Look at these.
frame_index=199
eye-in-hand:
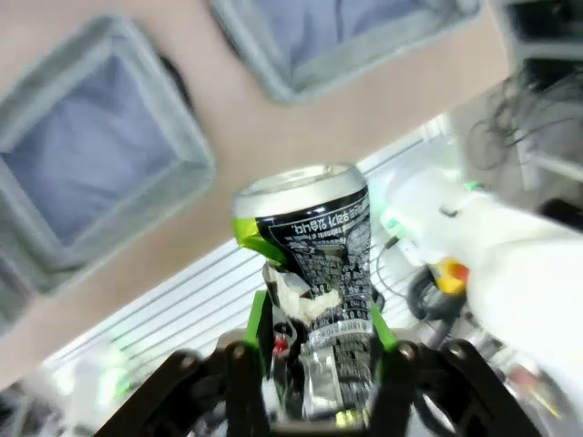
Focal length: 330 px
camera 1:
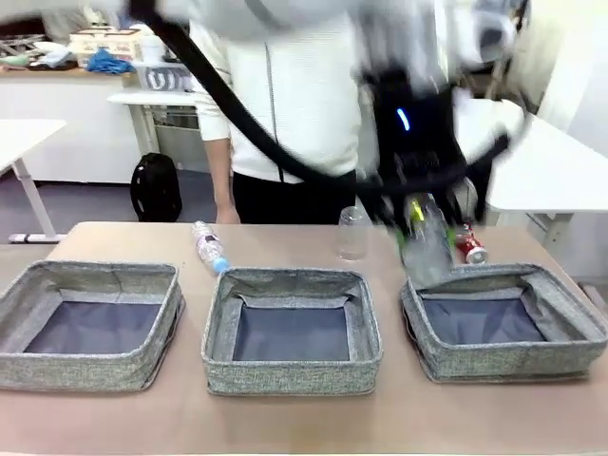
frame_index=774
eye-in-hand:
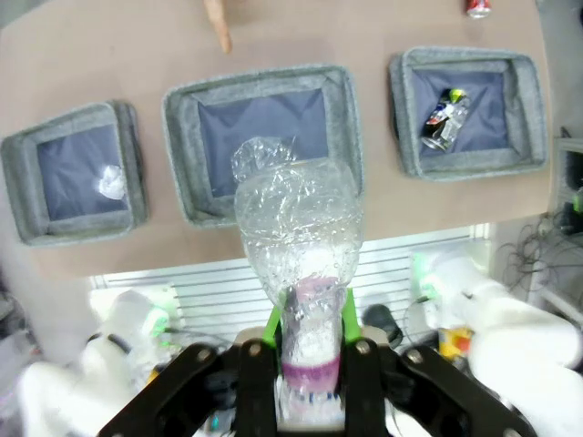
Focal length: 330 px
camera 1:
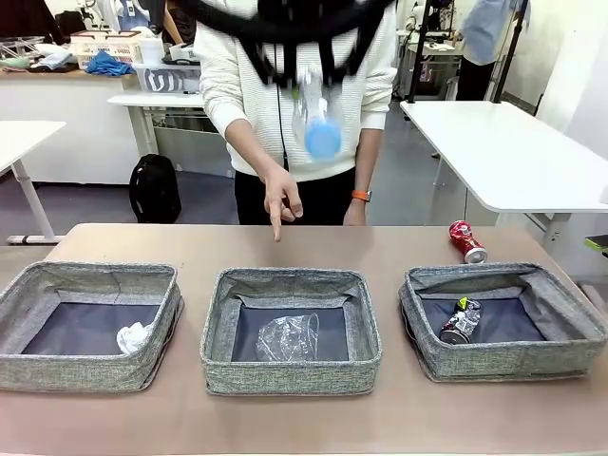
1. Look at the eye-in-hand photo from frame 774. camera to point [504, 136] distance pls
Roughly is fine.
22 inches
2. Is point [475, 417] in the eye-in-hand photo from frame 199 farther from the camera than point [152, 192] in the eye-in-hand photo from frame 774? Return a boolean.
false
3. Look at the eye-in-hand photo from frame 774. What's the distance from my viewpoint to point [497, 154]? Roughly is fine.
22 inches
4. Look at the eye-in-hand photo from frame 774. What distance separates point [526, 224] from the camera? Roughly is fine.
63 inches
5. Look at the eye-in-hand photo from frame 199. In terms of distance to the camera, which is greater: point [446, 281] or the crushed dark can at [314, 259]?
point [446, 281]
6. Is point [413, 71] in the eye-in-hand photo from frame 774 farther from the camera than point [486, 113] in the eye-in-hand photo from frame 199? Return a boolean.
false
